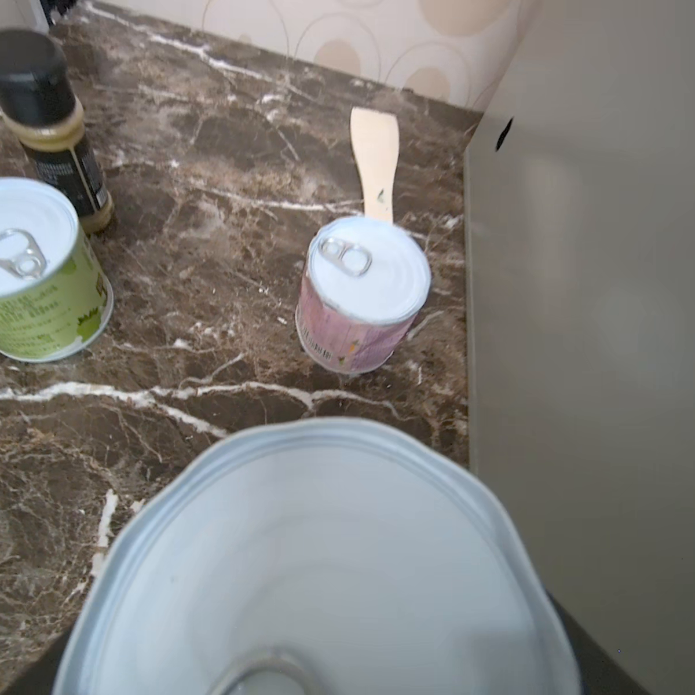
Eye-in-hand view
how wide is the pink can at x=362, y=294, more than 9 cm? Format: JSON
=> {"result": false}
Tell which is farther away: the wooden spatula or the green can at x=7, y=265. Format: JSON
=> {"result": "wooden spatula"}
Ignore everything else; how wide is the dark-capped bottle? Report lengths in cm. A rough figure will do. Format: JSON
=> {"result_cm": 4}
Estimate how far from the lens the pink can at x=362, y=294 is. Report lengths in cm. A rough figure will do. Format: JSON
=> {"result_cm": 22}
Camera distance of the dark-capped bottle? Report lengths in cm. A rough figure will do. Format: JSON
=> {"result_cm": 21}
